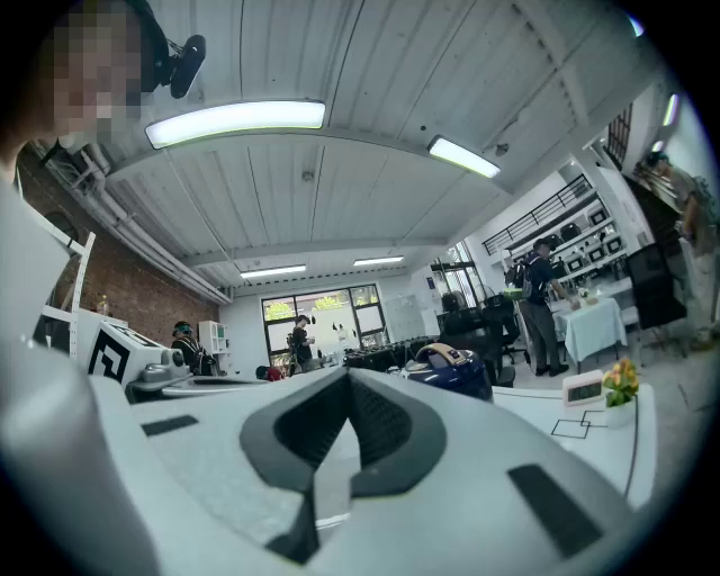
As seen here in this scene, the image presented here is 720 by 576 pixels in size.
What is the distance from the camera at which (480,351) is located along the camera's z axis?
3.395 feet

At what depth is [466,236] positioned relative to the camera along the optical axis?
3.447m

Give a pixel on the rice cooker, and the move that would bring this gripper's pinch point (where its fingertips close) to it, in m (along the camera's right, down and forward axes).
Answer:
(453,371), offset (0.258, 0.151, 0.243)

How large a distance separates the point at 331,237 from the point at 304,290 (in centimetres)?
198.0

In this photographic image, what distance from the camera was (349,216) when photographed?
250.4cm

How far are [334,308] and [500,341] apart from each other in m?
3.910

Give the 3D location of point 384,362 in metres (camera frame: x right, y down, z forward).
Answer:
(0.396, 0.884, 1.872)

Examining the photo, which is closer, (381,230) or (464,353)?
(464,353)

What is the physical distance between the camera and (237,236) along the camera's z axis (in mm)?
2275

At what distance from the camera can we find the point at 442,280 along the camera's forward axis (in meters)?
5.762

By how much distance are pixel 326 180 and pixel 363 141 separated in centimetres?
71.1

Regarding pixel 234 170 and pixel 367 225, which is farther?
pixel 367 225

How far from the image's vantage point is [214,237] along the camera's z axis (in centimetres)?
193.1

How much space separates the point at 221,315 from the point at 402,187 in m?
4.807

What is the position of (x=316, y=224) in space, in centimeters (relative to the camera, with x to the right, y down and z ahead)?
(-51.9, -97.5, 251.2)

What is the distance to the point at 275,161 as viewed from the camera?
137.9 centimetres

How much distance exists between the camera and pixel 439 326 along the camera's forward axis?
15.848ft

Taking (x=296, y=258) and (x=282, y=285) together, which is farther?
(x=282, y=285)
